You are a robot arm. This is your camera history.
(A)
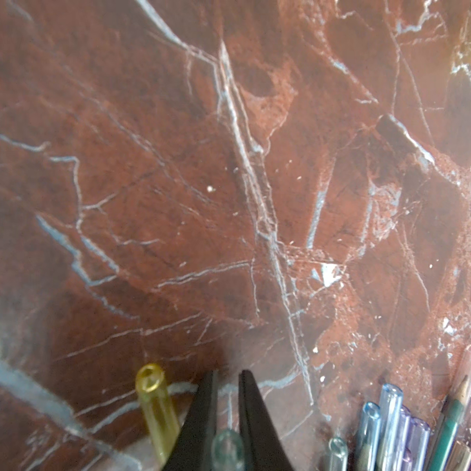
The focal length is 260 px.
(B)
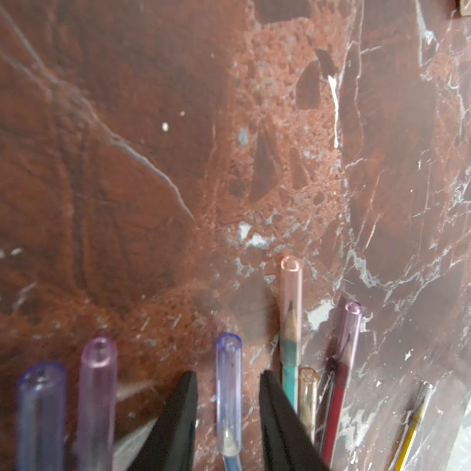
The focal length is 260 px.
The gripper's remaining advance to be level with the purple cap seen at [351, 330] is 5 centimeters.
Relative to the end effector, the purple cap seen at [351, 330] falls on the right.
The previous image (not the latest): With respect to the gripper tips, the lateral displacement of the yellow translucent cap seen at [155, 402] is 2 centimeters to the left.
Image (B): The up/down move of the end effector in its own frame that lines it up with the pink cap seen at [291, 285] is 2 centimeters up.
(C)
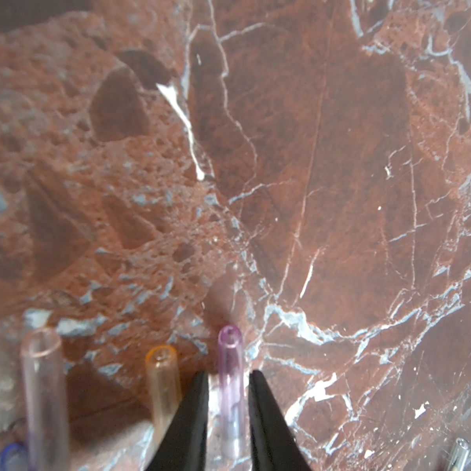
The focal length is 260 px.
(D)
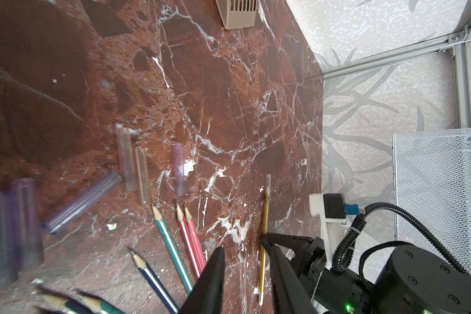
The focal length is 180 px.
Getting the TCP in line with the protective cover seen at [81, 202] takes 11 centimeters to the left and 1 centimeter up.
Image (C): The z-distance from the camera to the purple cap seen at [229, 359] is 10 centimeters.
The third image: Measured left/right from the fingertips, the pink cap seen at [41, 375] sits 5 centimeters to the left.
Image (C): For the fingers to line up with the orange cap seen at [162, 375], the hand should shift 2 centimeters to the left.
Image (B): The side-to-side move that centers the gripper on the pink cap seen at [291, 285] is 3 centimeters to the right.
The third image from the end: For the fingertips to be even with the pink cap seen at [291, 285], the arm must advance 3 centimeters.
